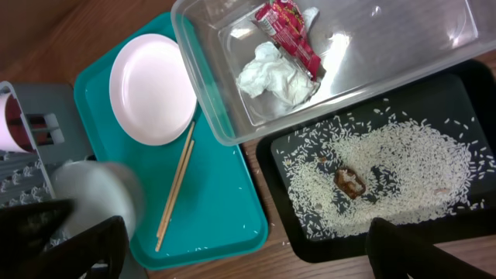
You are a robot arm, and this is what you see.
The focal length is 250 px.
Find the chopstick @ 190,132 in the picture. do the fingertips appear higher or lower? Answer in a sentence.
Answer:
The fingertips are lower in the picture.
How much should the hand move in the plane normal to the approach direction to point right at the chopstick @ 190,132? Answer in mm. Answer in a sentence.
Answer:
To center the chopstick @ 190,132 on the tool axis, the gripper moves 96 millimeters to the left and 96 millimeters down.
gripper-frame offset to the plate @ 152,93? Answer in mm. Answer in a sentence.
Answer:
The hand-frame displacement from the fingertips to the plate @ 152,93 is 169 millimeters to the left, 42 millimeters down and 367 millimeters forward.
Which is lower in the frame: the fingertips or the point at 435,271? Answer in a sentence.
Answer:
In the frame, the point at 435,271 appears lower than the fingertips.
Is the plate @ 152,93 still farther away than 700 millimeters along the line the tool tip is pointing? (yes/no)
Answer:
no
